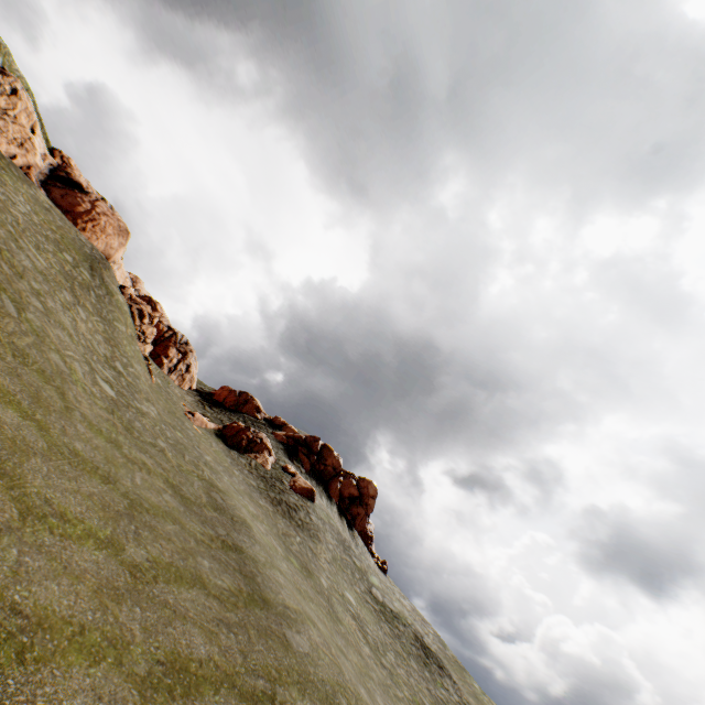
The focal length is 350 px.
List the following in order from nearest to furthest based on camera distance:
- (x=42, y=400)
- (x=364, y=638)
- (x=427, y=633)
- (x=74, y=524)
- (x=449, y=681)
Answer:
(x=74, y=524) < (x=42, y=400) < (x=364, y=638) < (x=449, y=681) < (x=427, y=633)

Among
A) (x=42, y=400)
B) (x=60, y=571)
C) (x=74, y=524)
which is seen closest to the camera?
(x=60, y=571)

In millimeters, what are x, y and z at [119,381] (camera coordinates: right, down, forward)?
(-13962, 1749, 21125)

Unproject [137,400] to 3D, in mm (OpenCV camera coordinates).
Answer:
(-13126, 2921, 21484)

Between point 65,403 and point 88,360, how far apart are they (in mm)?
6842

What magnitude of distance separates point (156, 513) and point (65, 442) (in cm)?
381

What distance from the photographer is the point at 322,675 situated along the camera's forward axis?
11.1 metres

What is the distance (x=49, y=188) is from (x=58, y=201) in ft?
6.86

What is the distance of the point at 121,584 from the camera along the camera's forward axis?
841 centimetres

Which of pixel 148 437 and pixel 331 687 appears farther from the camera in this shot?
pixel 148 437

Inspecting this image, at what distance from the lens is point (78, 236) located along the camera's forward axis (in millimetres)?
33219

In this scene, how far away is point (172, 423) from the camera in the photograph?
24875 mm

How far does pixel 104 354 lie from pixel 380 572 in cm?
4133

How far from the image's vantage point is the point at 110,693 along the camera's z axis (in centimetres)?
598

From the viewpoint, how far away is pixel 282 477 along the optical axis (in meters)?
34.0

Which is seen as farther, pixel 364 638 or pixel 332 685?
pixel 364 638

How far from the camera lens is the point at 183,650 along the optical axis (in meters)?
8.09

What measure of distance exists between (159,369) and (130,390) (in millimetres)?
17528

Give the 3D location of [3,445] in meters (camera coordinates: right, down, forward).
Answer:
(-8.35, 2.23, 8.45)

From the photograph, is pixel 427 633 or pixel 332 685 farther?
pixel 427 633

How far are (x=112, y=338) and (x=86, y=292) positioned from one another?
377 centimetres

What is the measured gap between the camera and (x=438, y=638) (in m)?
39.8

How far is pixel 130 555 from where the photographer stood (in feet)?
31.2
